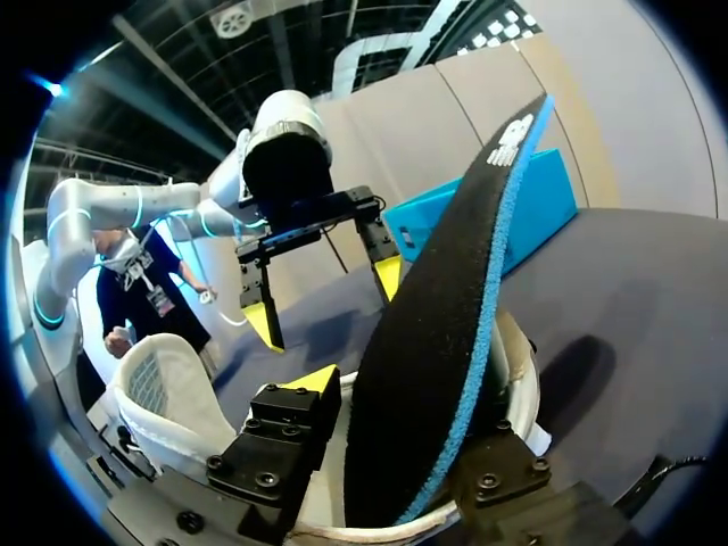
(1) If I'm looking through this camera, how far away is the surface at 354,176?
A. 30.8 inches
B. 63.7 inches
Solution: B. 63.7 inches
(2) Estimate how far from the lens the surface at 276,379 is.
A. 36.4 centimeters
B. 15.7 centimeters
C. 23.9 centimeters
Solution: A. 36.4 centimeters
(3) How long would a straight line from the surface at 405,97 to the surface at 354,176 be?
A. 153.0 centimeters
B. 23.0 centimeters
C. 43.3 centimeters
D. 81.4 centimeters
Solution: D. 81.4 centimeters
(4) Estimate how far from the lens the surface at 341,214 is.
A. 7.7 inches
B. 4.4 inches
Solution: A. 7.7 inches
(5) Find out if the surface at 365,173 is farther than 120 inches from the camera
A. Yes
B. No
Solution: B. No
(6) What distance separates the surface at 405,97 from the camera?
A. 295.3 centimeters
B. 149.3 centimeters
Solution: B. 149.3 centimeters
